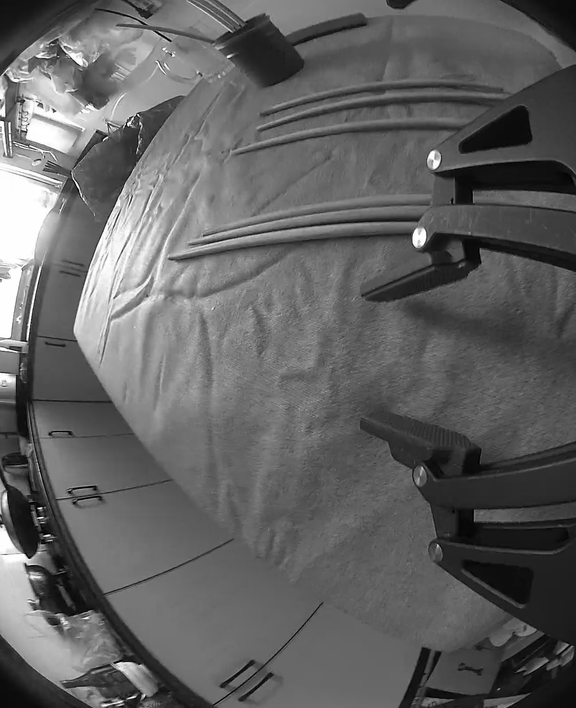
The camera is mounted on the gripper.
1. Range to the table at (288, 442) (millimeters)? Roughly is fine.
The table at (288, 442) sits about 145 millimetres away.
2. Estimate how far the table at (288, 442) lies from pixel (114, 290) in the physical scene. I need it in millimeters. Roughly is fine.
Straight line: 325 millimetres.
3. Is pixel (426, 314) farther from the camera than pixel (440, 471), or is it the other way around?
I think pixel (426, 314).
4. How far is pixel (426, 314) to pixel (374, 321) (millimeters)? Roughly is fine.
~27 millimetres
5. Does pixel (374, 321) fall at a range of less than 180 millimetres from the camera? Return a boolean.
true
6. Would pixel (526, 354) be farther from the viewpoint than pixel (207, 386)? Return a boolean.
false
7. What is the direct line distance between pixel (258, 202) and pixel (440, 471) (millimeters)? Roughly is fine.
That's roughly 203 millimetres.
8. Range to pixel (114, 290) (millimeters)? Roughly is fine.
The camera is 305 millimetres from pixel (114, 290).
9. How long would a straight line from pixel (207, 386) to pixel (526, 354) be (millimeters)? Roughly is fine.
About 191 millimetres.
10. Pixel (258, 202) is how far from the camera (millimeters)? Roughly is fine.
Close to 182 millimetres.
